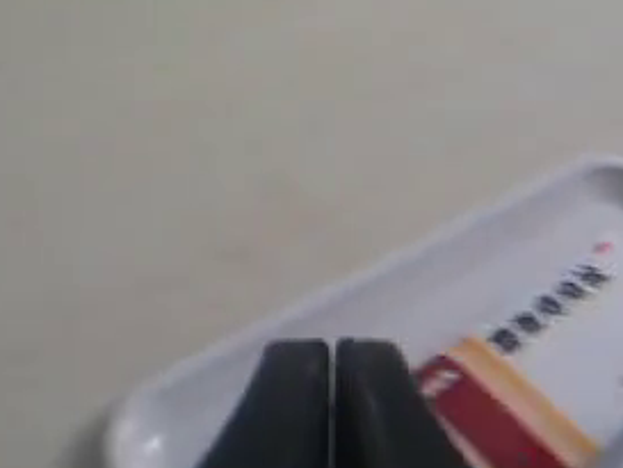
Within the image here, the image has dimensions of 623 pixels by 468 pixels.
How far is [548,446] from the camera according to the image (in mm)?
344

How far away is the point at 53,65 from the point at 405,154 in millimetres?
177

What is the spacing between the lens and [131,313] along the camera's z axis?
43.7cm

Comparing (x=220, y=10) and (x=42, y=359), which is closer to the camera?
(x=42, y=359)

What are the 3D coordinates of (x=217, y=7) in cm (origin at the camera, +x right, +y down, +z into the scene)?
(-4.8, -11.5, 56.5)

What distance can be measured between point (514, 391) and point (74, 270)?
0.188 m

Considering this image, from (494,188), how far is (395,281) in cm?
6.6

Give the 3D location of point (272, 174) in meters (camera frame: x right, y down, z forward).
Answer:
(-0.017, -0.026, 0.485)

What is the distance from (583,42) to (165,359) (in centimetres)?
25.9

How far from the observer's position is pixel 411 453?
0.093m

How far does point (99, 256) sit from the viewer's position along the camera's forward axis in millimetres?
457

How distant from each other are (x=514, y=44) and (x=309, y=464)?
471mm

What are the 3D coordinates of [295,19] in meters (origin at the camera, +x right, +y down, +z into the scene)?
(-0.008, -0.108, 0.558)

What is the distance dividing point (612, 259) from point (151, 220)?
187mm

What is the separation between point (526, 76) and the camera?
52.2cm

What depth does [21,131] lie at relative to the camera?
50.6cm

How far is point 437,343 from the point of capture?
424mm

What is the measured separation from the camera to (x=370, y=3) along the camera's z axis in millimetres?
565

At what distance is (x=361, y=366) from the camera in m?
0.111

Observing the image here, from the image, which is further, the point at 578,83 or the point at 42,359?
the point at 578,83
